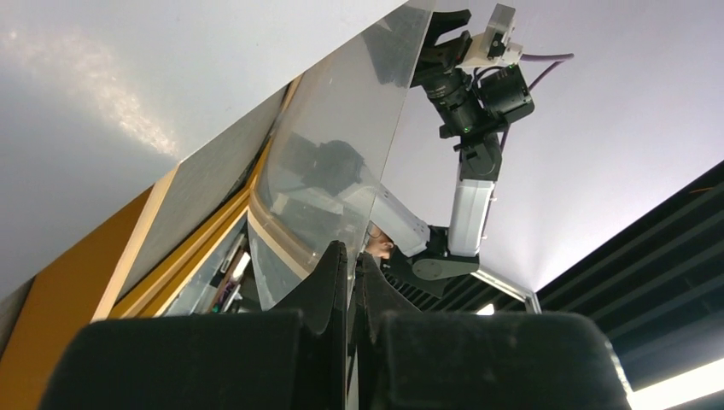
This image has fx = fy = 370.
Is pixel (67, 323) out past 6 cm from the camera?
yes
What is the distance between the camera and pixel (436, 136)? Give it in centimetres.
92.7 cm
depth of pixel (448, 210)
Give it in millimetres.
1058 mm
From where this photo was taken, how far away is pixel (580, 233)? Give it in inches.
41.3 in
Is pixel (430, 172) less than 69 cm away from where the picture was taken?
no
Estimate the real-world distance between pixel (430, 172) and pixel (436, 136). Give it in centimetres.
10.6 cm
